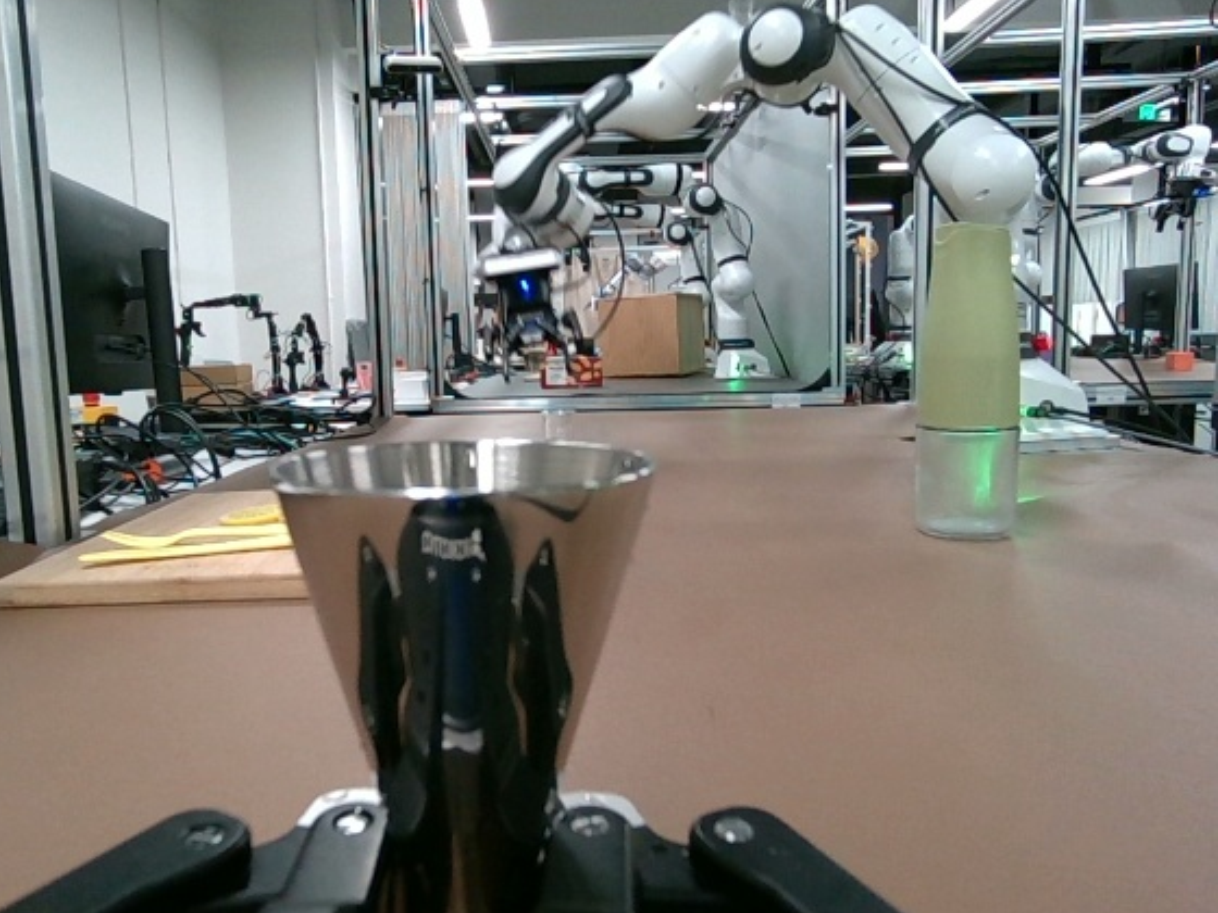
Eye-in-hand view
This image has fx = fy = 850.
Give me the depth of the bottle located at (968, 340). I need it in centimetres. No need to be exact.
about 61 centimetres
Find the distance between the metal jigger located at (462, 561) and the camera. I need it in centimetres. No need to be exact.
about 9 centimetres
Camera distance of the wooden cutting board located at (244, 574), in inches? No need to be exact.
about 21 inches
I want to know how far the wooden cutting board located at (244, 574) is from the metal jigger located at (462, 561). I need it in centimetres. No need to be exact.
about 49 centimetres
